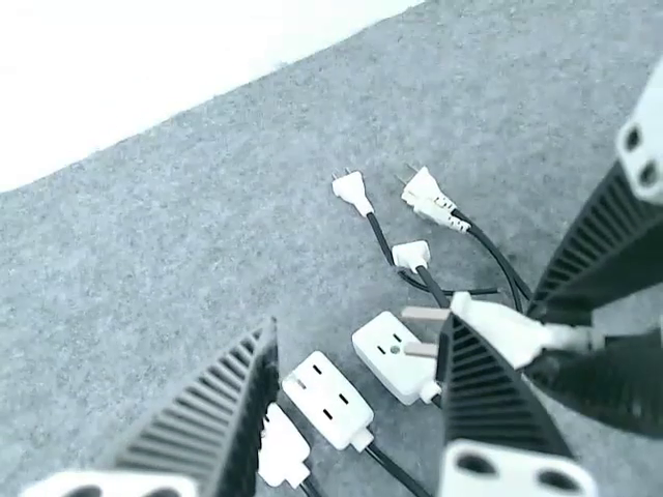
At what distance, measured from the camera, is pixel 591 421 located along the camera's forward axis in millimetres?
249

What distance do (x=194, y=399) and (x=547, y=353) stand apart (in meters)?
0.093

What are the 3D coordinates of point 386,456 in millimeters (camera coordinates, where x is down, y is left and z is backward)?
(112, -31, -254)

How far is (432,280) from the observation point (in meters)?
0.289

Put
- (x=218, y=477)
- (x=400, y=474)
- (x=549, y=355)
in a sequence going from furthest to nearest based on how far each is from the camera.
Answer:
(x=400, y=474), (x=549, y=355), (x=218, y=477)

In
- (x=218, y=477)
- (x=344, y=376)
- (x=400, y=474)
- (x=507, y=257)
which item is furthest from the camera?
(x=507, y=257)

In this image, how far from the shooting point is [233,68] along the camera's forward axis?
0.445 metres

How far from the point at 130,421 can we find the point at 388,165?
25.5 centimetres

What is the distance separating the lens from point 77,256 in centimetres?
36.5

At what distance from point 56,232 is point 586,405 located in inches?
15.59

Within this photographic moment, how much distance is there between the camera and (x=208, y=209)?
373 millimetres

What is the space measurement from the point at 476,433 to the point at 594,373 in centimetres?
4.6

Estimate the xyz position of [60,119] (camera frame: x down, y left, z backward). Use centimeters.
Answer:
(-10.8, 22.4, -39.1)

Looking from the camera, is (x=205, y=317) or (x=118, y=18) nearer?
(x=205, y=317)

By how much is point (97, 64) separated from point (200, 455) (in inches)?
15.19

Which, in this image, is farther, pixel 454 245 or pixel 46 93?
pixel 46 93

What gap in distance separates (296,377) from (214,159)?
219mm

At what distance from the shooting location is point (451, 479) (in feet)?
0.236

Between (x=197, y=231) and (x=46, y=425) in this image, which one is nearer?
(x=46, y=425)

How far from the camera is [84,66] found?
1.223ft

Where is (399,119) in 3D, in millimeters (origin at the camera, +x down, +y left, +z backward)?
(-110, -59, -396)

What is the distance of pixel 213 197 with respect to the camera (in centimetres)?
37.9

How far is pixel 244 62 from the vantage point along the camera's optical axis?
447 mm
